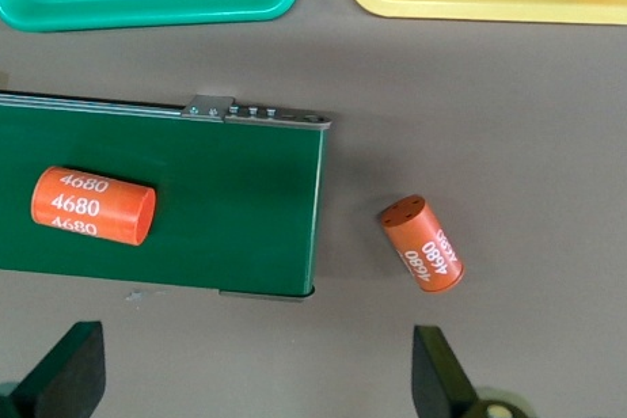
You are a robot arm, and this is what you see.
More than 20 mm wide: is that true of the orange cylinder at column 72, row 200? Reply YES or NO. YES
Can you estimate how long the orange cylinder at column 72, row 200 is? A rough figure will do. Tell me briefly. It's 91 mm long.
